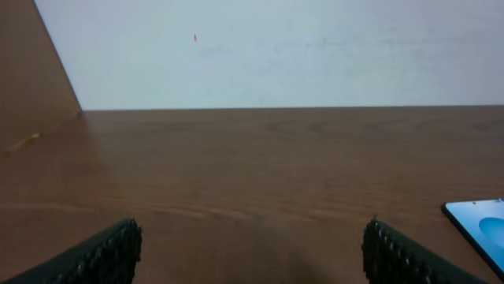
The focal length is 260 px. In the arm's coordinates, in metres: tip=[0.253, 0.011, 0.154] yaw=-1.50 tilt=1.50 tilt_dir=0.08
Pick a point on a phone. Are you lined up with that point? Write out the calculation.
Phone: at (476, 216)
Going straight down, the gripper lands: below the picture
Gap right in the picture ≈ 0.248 m
Gap up in the picture ≈ 0.144 m
Picture right, in the arm's axes = (cos(yaw), sin(yaw)) = (cos(-1.50), sin(-1.50)) = (0.071, -0.997)
Picture up, in the arm's axes = (-sin(yaw), cos(yaw)) = (0.997, 0.071)
Move = gap right × picture right + gap up × picture up = 0.248 × (0.071, -0.997) + 0.144 × (0.997, 0.071) = (0.161, -0.237) m
Target = tip + move = (0.253, 0.011) + (0.161, -0.237) = (0.414, -0.226) m
Distance to move = √(0.161² + (-0.237)²) = 0.287 m
Lined up (within 0.02 m)? 0.287 ≥ 0.02, so no
